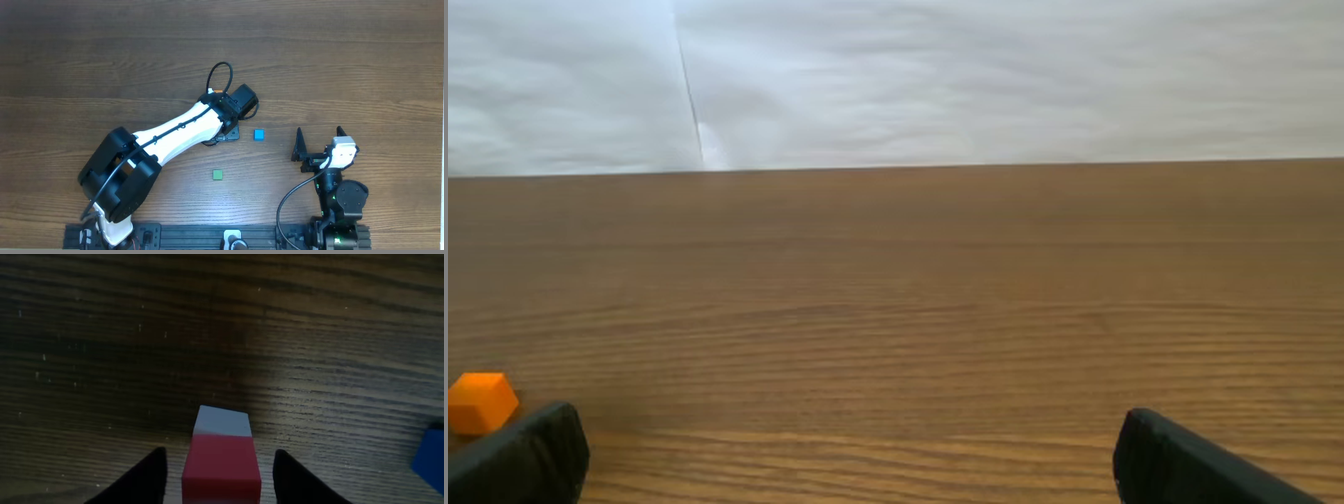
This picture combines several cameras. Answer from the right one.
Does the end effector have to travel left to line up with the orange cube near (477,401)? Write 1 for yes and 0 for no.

1

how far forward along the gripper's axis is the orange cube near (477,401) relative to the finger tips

0.166 metres

